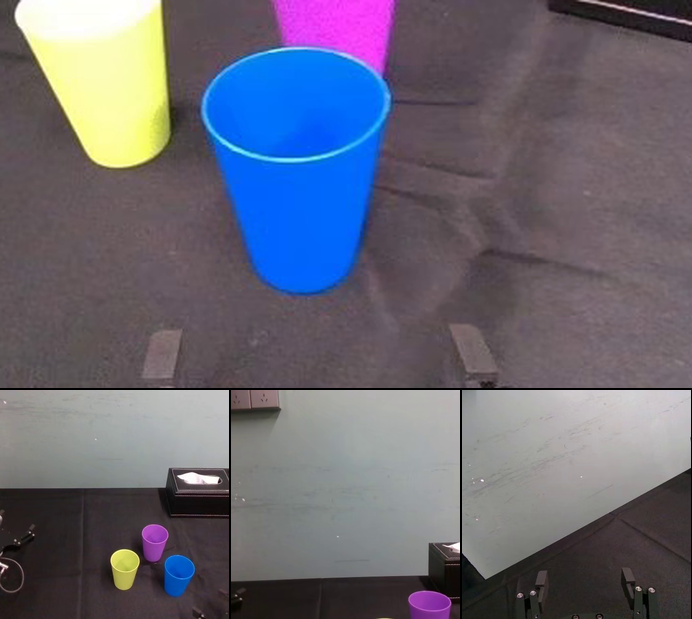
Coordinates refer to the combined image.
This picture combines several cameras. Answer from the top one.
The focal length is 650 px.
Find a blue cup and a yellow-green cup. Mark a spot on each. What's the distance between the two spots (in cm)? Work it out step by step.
Blue cup: at (298, 166), depth ≈ 19.8 cm
Yellow-green cup: at (100, 86), depth ≈ 28.1 cm
Gap in the image plane ≈ 8.8 cm
Depth gap = 28.1 − 19.8 = 8.3 cm
Straight-line distance = √(gap in the image plane² + depth gap²) = √(8.8² + 8.3²) = 12.1 cm
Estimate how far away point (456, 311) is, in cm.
24.9
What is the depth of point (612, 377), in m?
0.225
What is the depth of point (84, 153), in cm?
33.4
